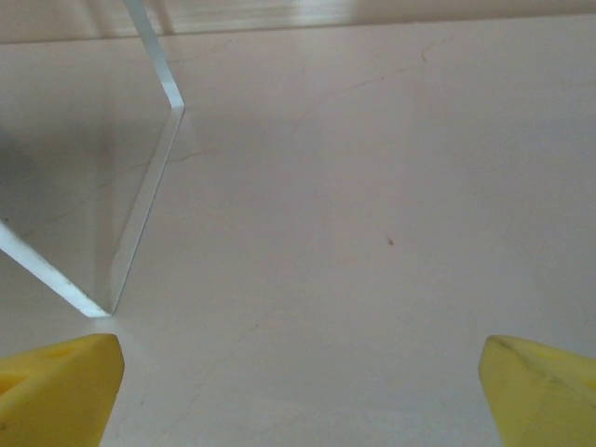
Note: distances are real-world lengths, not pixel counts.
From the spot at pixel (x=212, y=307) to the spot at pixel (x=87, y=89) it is 30.8 centimetres.
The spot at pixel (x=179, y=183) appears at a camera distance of 25.9 centimetres.
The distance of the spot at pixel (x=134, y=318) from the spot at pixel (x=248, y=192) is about 10.3 centimetres.
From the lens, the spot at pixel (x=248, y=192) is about 24.5 centimetres away.
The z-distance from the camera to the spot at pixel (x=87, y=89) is 37.2 centimetres.
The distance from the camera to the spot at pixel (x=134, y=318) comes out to 19.4 centimetres.
